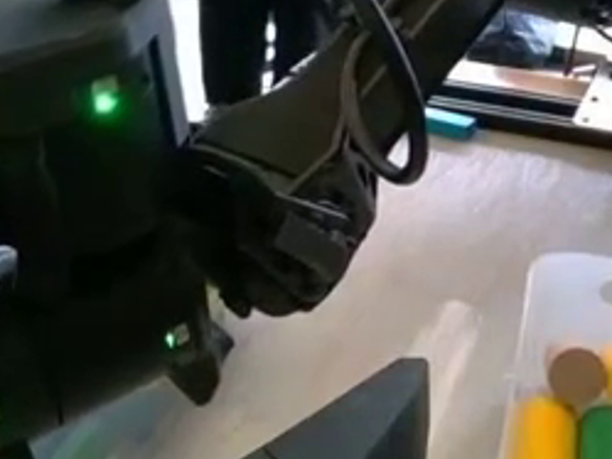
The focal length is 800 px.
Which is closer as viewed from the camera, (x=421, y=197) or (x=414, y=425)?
(x=414, y=425)

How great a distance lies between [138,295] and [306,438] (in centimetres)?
19.7

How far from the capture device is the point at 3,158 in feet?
0.761

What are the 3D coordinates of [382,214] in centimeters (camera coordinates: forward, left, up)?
(62.9, -6.1, 1.2)

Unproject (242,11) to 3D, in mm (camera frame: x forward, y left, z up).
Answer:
(2606, 186, 685)

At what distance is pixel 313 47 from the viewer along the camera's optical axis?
256.1cm

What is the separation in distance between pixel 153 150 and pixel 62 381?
0.075m

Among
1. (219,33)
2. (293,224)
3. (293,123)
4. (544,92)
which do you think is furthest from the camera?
(219,33)

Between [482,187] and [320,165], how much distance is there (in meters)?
0.383

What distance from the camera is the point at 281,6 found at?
2.553m

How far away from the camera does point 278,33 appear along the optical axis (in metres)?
2.603

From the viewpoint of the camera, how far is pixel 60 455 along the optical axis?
395 mm

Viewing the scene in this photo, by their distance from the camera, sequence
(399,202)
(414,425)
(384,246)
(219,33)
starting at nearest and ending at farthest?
(414,425) < (384,246) < (399,202) < (219,33)

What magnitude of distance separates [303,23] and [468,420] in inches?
87.73

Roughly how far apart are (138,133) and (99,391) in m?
0.084

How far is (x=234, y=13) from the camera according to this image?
8.569ft

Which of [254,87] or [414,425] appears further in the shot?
[254,87]

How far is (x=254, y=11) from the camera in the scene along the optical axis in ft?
8.563

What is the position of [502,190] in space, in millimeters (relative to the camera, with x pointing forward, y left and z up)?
(652, -165, 33)

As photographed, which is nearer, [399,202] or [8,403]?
[8,403]

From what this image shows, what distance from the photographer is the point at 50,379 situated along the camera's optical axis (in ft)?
0.843

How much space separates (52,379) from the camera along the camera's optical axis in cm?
25.8

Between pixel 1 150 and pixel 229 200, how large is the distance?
0.077 m
